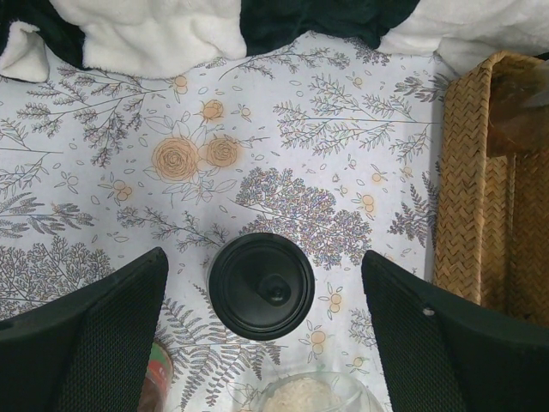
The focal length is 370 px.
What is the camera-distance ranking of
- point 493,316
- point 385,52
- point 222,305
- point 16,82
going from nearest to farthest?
point 493,316 → point 222,305 → point 16,82 → point 385,52

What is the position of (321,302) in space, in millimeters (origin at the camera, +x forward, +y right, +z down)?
(325, 41, 85)

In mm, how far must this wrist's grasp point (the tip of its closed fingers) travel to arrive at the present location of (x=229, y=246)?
65

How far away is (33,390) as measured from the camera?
0.208 feet

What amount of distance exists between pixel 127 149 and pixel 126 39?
3.53 inches

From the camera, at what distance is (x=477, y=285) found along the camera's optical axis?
28.9 cm

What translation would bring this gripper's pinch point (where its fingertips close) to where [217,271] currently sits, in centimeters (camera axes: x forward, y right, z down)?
(5.8, -2.9, 1.7)

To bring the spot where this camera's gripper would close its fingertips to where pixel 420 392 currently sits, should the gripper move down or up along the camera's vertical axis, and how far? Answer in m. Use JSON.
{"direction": "down", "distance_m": 0.027}

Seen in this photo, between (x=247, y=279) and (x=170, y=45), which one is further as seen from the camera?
(x=170, y=45)

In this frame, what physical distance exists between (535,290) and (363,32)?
0.280 m

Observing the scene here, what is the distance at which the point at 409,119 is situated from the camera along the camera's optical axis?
1.206 feet

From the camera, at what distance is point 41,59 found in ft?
0.969

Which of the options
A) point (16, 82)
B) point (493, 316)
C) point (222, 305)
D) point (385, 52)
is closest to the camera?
point (493, 316)

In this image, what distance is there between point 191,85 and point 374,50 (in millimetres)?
185

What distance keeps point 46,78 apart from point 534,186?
17.50 inches

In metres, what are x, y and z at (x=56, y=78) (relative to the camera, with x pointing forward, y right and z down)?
(0.309, -0.185, -0.108)

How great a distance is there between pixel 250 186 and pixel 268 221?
0.035 metres

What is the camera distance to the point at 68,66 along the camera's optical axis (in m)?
0.312

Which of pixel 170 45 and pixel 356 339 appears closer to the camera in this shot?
pixel 170 45

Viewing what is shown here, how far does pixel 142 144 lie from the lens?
0.315 meters

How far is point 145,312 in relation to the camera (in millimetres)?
121

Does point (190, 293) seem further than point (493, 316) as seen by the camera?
Yes

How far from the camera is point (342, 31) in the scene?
34.2 centimetres

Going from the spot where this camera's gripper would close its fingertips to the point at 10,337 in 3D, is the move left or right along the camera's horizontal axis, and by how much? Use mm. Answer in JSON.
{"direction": "left", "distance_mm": 42}

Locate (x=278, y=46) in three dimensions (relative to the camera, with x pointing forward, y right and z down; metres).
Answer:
(0.343, 0.003, -0.148)

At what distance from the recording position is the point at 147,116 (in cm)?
31.9

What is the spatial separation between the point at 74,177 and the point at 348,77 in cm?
26.5
